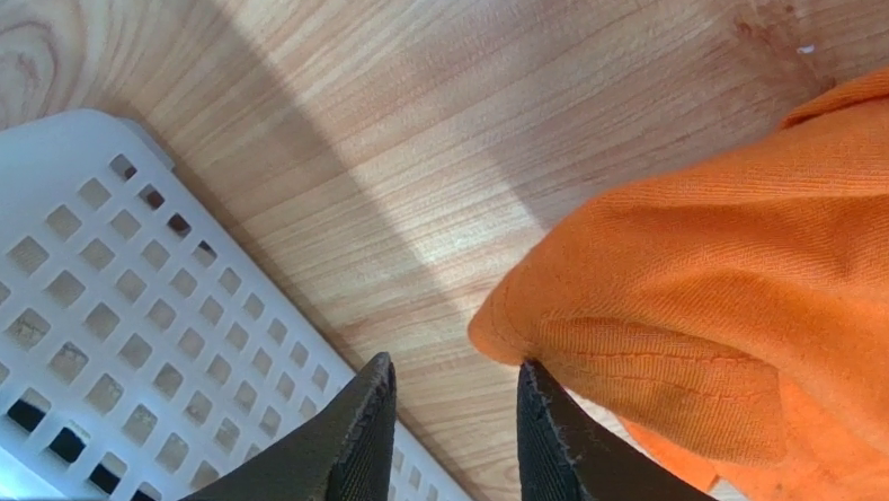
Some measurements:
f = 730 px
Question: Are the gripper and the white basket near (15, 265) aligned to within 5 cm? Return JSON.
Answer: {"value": false}

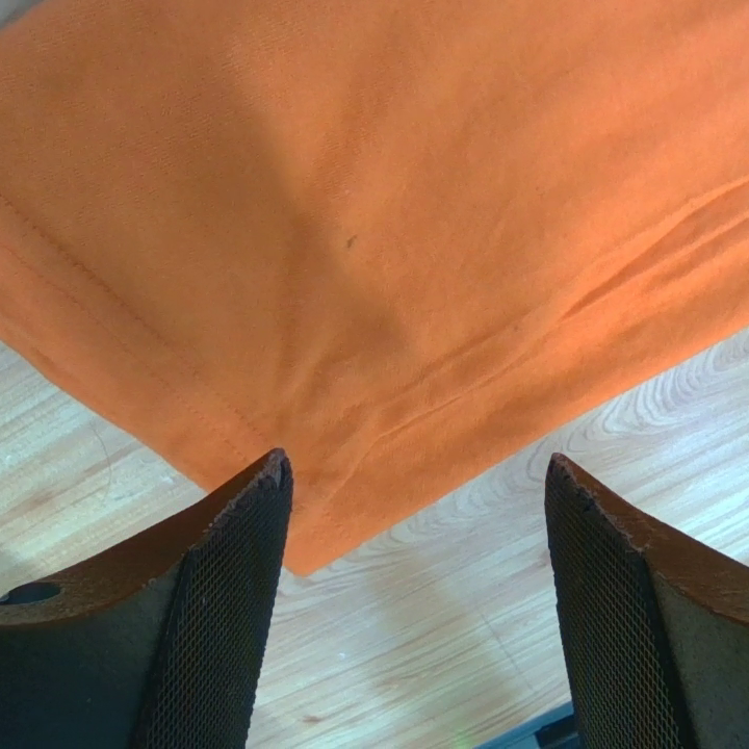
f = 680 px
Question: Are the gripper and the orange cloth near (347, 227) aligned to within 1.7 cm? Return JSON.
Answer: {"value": false}

